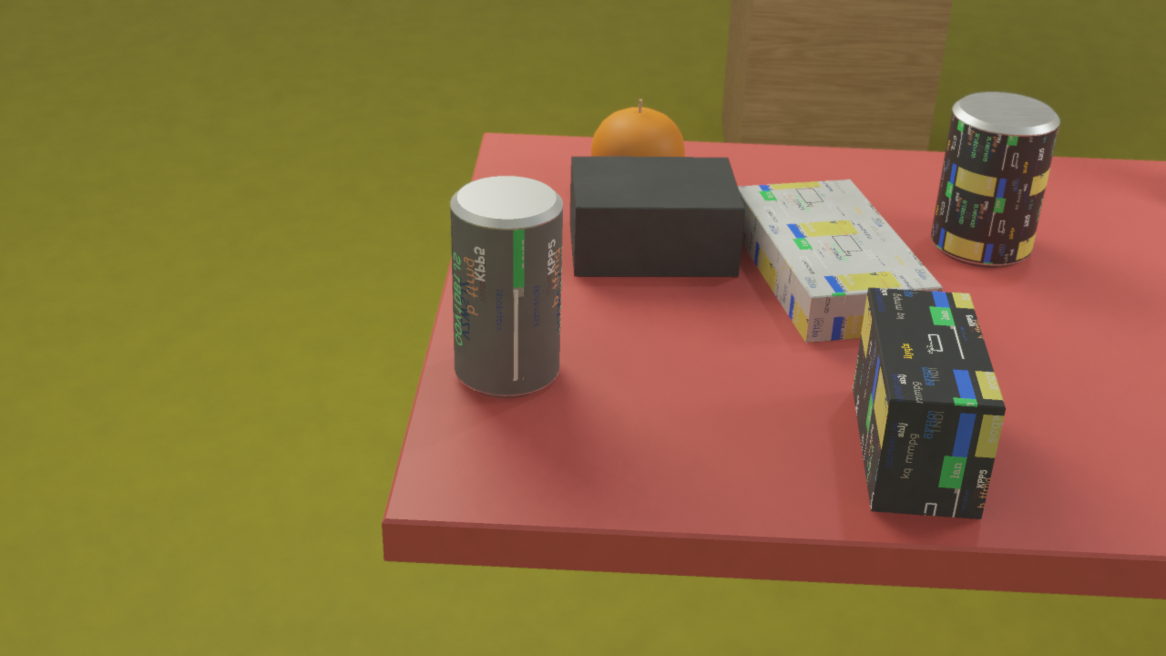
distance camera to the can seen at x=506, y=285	81 centimetres.
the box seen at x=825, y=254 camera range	95 centimetres.
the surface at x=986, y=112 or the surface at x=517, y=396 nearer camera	The surface at x=517, y=396.
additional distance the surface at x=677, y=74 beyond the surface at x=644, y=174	236 centimetres.
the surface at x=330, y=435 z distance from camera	205 centimetres.
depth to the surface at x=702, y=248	98 centimetres.
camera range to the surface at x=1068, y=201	112 centimetres.
